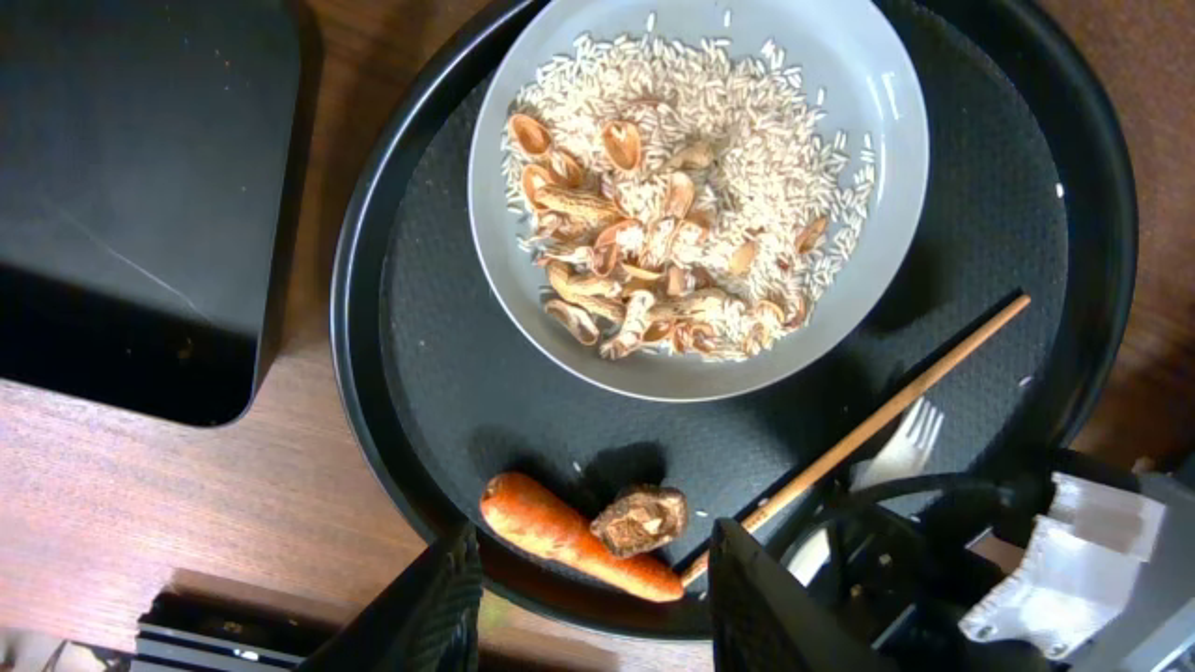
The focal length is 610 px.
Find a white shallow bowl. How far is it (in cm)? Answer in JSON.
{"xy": [835, 36], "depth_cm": 23.0}
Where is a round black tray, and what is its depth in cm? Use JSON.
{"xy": [467, 409], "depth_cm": 30.5}
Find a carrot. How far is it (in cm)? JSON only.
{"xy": [533, 519], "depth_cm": 30.6}
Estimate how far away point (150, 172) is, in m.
0.254
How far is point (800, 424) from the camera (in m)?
0.315
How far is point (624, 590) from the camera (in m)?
0.345
